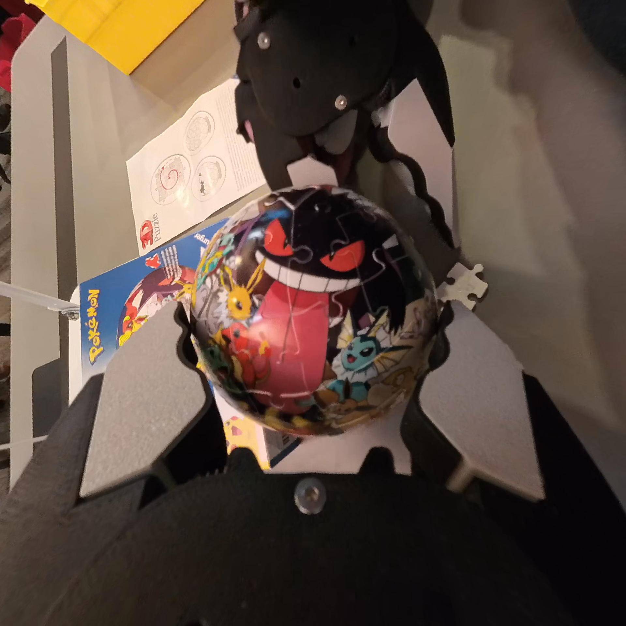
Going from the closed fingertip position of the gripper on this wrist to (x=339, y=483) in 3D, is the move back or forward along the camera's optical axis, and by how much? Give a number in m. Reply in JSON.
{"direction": "back", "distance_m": 0.092}

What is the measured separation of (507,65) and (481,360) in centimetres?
23.9

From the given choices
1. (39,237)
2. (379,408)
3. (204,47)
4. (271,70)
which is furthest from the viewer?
(39,237)

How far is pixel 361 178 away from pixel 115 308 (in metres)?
0.254

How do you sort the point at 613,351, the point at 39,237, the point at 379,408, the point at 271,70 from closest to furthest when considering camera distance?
1. the point at 379,408
2. the point at 271,70
3. the point at 613,351
4. the point at 39,237

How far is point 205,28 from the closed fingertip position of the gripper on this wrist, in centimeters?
40.8

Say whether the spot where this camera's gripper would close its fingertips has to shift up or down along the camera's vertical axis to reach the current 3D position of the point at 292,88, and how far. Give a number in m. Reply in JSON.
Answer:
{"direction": "up", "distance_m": 0.101}

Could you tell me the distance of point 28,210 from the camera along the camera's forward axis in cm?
44.9

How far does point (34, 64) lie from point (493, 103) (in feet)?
2.659

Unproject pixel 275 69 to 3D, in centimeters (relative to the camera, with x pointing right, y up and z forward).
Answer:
(-1.8, 11.7, 12.6)

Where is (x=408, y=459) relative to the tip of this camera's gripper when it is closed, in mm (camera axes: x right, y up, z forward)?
(68, -114, 44)

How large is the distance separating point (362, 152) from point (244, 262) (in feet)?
0.628

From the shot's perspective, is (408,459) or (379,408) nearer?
(379,408)

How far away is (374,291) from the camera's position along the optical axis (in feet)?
0.298

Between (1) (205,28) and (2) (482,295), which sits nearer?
(2) (482,295)

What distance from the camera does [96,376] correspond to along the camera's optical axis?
7.9 cm

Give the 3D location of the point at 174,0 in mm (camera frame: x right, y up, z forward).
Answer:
(-168, 380, 319)

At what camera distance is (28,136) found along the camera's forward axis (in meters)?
0.482

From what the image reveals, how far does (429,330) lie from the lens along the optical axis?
10.8 centimetres

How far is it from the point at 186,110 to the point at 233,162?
0.385 ft

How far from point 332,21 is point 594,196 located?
18.2 centimetres

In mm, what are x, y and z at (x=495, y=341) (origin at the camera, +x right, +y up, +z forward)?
(63, -10, 91)

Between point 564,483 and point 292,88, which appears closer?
point 564,483

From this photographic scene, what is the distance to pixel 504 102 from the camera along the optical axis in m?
0.189

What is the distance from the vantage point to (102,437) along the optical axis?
63mm

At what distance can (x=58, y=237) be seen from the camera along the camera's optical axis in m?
0.401

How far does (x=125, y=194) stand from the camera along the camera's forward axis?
34.9 centimetres
